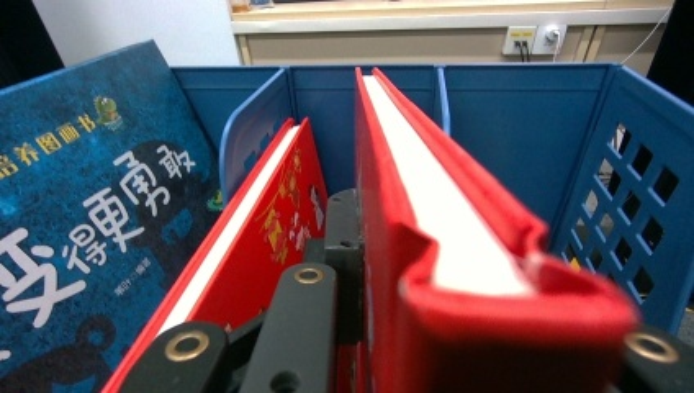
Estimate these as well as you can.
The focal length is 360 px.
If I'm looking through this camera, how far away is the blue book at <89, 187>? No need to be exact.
15 centimetres.
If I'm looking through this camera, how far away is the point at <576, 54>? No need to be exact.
114 centimetres.
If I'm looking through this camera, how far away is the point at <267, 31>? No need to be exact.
124 centimetres.
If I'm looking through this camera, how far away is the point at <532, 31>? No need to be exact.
110 centimetres.
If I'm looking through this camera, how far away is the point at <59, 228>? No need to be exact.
14 centimetres.
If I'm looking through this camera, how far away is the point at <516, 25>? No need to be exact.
111 centimetres.
